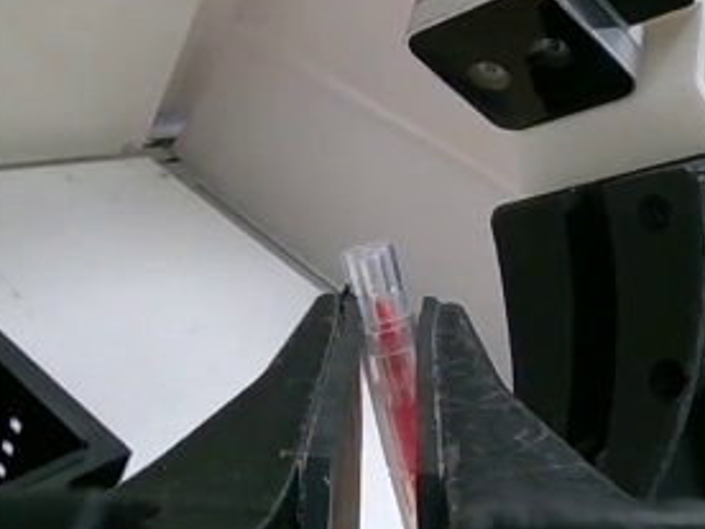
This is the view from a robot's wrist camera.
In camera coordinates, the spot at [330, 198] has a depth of 97.1 cm.
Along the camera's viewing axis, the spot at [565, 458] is 8.5 cm out.
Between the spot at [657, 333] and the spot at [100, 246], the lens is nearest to the spot at [657, 333].
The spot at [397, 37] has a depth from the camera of 89.8 cm.
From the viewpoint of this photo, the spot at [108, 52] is 89.0 cm away.
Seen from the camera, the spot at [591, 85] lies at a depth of 21.3 cm.
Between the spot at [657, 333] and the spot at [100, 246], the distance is 67.8 cm.
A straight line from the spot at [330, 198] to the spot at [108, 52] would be 24.3 cm long.
